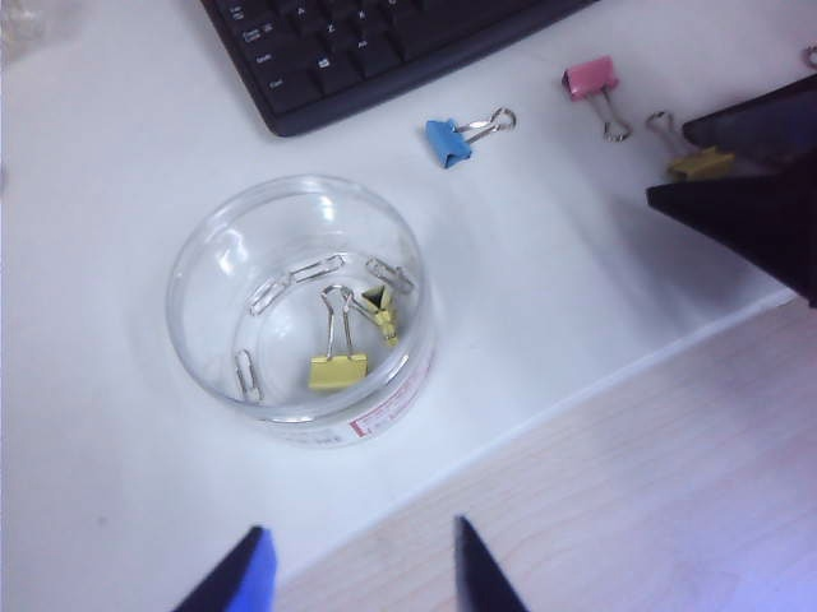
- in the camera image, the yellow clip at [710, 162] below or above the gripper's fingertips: above
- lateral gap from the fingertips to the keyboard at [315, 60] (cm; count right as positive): -5
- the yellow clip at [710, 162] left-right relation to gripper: right
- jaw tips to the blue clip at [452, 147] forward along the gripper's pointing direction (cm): 24
